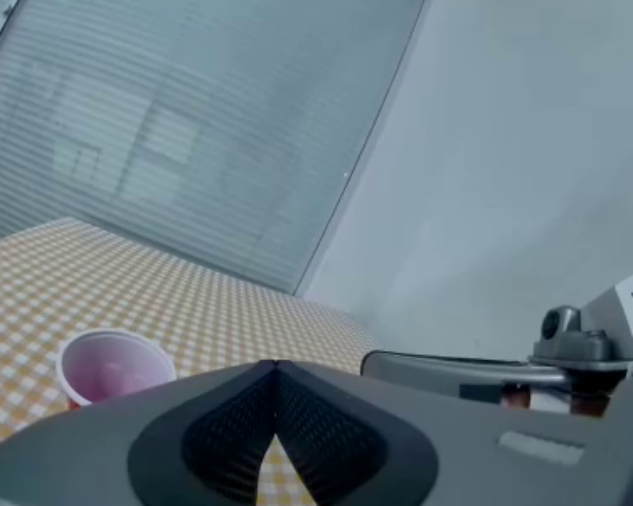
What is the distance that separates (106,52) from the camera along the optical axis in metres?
0.367

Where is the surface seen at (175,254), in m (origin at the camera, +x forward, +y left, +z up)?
(0.555, 0.340, -0.006)

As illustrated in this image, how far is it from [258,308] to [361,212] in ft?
1.231

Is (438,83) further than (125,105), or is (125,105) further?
(438,83)

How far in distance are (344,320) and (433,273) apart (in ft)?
0.840

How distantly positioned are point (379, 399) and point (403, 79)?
82.6cm

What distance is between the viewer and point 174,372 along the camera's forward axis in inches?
5.53

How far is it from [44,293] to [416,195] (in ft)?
2.425

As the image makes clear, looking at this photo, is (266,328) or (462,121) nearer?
(266,328)

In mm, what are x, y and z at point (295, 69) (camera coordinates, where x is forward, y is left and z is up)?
(550, 38, 460)

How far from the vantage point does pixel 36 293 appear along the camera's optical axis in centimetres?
18.3

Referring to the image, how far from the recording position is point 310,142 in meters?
0.611

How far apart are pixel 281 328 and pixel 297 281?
0.244 m

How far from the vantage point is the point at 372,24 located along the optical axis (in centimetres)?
58.5

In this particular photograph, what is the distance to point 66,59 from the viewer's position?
0.327 metres

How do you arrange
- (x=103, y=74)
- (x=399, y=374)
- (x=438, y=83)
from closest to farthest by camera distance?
(x=399, y=374)
(x=103, y=74)
(x=438, y=83)

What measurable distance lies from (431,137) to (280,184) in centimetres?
40.4

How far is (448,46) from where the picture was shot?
22.16 inches

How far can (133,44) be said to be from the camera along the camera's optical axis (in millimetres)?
388

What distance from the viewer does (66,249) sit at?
290 millimetres

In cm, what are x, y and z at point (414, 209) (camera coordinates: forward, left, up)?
(62.7, -24.8, 10.8)

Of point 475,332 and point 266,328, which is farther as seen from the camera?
point 475,332

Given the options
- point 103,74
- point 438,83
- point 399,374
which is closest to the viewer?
point 399,374
